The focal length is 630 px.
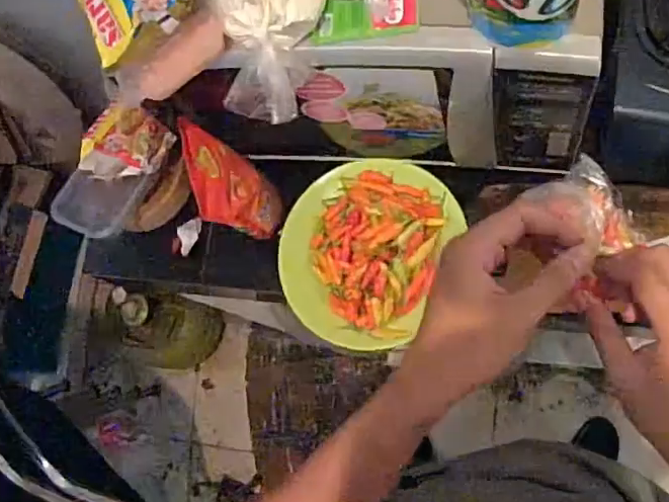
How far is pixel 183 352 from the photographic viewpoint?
1.57 metres

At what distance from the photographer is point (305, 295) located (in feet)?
2.36

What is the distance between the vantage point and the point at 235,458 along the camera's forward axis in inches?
62.36

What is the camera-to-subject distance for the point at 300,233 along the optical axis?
739 mm

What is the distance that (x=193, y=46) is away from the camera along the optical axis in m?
0.53

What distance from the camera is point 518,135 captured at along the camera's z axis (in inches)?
24.27

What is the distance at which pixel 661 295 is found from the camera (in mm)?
324

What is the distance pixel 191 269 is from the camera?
5.135ft
